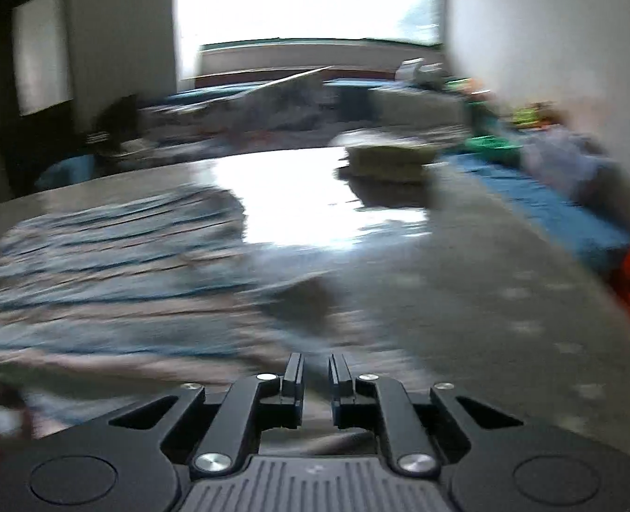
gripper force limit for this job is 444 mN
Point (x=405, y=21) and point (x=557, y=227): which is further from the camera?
The more distant is point (x=405, y=21).
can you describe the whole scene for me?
it's a blurry indoor view across a big shiny surface, with a striped cloth spread over the left side and a folded pile further back. bright light comes in from a window at the far end, and there's assorted clutter along the back and right side. the dark jaws of a gripper show at the bottom.
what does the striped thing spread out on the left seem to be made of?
some kind of fabric
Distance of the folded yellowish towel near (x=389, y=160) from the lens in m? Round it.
Looks like 0.5 metres.
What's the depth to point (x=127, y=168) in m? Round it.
Around 1.5 metres.
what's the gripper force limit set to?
444 mN
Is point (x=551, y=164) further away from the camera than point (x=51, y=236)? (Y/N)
Y
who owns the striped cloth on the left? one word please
unknown
